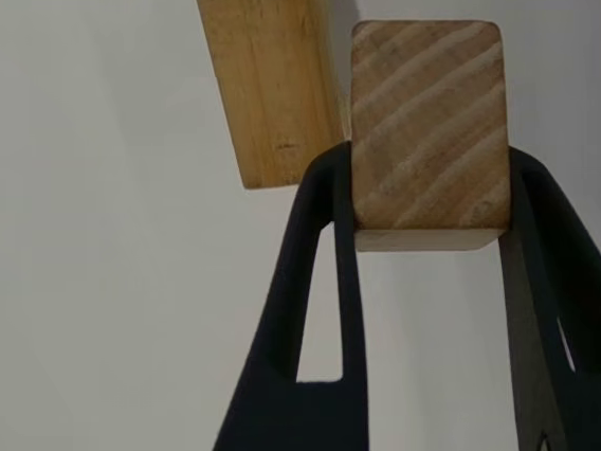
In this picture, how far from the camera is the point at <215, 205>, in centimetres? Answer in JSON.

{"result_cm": 25.4}

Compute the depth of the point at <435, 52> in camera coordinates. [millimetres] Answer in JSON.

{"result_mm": 107}

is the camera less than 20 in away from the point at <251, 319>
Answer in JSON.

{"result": true}

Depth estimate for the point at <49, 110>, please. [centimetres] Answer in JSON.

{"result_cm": 24.7}

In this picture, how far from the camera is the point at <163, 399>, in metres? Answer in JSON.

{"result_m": 0.305}

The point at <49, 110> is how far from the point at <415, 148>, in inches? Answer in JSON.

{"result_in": 7.0}

